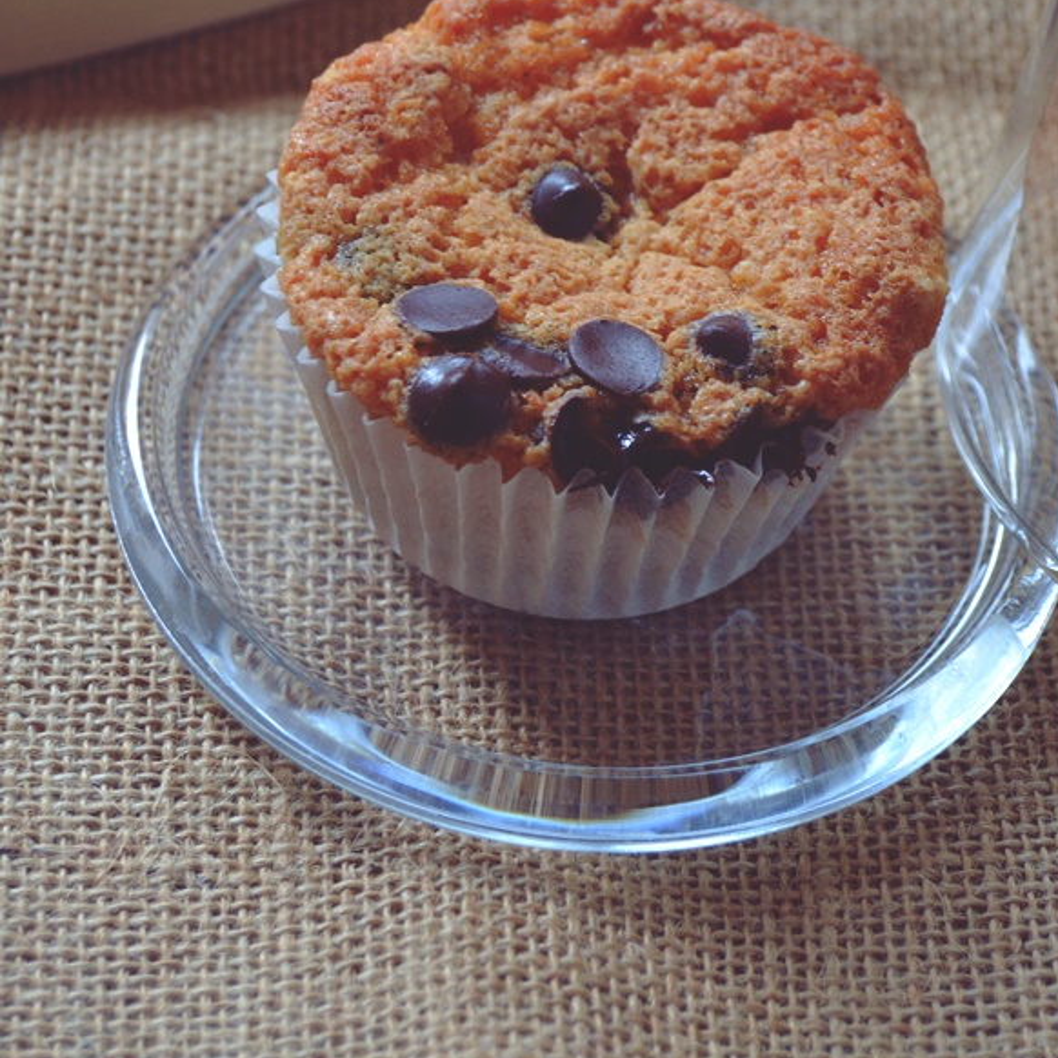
What's the distance to the clear glass saucer seen at (x=526, y=682) from the camera position?
30 centimetres
How far does the clear glass saucer seen at (x=526, y=682) extend at its longest?
10 centimetres
The paper cupcake liner seen at (x=548, y=517) — depth?
28 centimetres
